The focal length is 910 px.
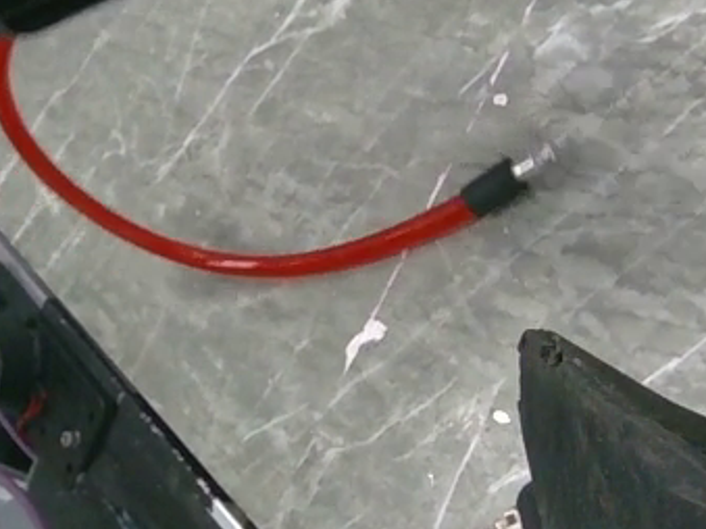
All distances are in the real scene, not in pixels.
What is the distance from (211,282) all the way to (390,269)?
0.130 meters

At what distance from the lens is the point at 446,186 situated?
0.433m

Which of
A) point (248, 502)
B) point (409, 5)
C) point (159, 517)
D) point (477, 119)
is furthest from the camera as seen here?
point (159, 517)

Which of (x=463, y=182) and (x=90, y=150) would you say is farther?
(x=90, y=150)

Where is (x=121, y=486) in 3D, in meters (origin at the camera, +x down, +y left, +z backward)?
(0.138, 0.144, -0.557)

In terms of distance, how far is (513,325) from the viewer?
15.85 inches

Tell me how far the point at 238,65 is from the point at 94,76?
15.1 cm

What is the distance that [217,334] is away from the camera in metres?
0.520

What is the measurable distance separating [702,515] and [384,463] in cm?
36.0

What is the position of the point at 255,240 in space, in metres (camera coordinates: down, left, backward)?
(-0.014, 0.056, -0.510)

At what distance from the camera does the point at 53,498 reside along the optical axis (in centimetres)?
59.6

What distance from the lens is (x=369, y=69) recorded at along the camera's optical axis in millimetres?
470

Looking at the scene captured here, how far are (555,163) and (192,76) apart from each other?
26.1cm

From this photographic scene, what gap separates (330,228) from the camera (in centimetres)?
47.6

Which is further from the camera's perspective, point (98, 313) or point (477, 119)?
point (98, 313)

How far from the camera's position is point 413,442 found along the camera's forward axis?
0.429m

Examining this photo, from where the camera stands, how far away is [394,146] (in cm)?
45.5

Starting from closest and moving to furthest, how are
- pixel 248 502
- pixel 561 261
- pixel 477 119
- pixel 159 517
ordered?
pixel 561 261
pixel 477 119
pixel 248 502
pixel 159 517

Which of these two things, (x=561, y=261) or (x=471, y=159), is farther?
(x=471, y=159)

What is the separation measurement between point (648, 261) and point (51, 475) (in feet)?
1.381

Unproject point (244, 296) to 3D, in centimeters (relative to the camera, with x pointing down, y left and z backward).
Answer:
(1.8, 6.2, -51.0)

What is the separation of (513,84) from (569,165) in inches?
1.93

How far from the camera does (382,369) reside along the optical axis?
445mm
